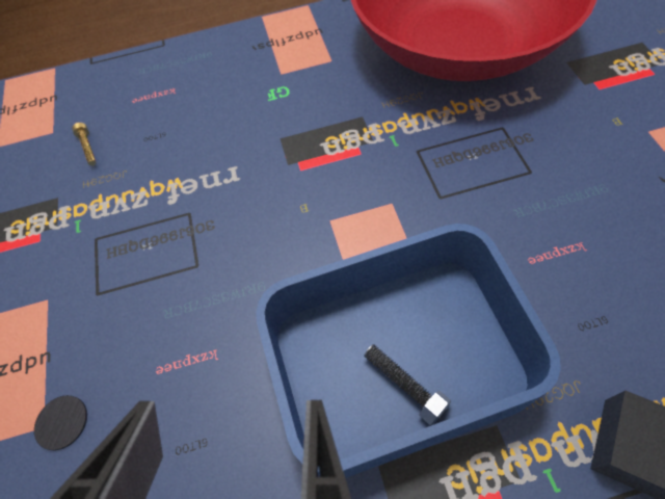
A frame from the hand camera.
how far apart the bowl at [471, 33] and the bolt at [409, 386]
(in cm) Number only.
25.3
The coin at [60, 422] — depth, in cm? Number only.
22.3
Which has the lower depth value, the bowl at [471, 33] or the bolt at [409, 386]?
bolt
